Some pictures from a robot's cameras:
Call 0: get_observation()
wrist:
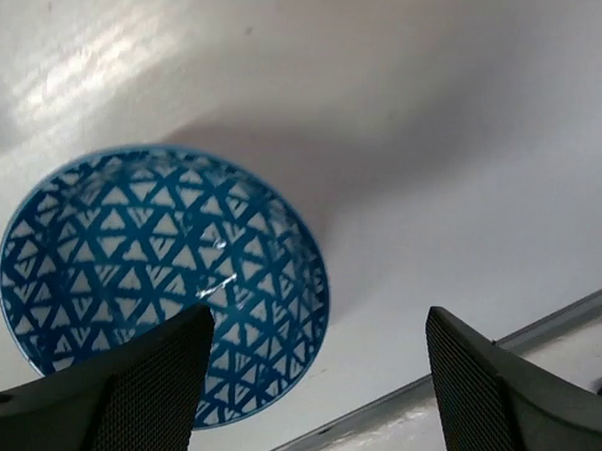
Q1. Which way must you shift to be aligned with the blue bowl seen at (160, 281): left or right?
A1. Confirmed: left.

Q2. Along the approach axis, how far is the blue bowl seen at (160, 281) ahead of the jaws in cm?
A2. It's 4.9 centimeters.

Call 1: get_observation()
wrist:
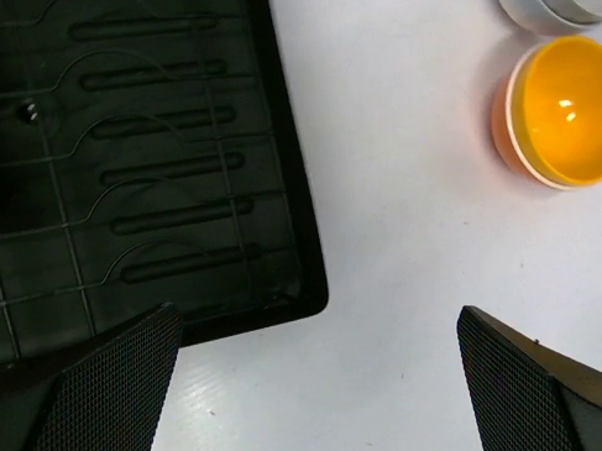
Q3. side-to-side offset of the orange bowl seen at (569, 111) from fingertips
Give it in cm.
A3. Looks like 19.6 centimeters right.

